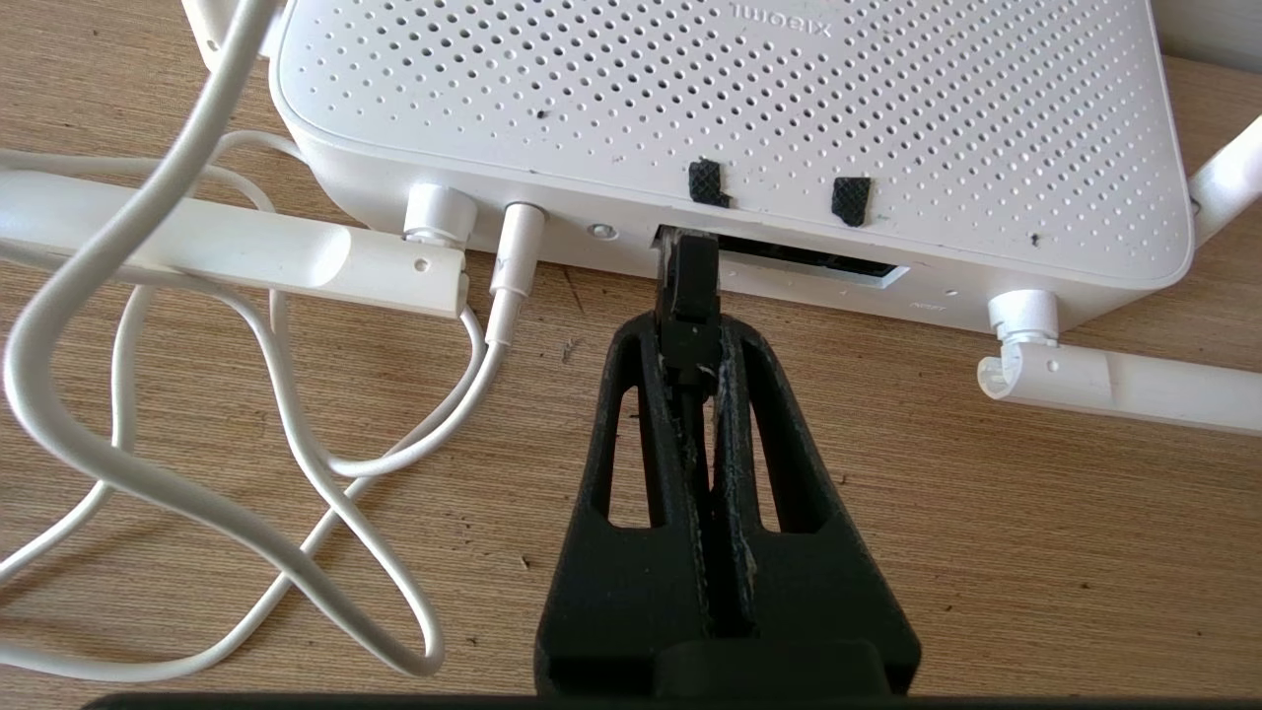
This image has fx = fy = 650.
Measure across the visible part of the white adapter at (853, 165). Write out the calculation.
True size ≈ 19.8 cm
Edges: (311, 165), (1181, 165)
Apparent size = 1181 - 311 = 870 px
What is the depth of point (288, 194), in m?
0.155
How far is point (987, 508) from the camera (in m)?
0.160
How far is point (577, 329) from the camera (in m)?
0.156
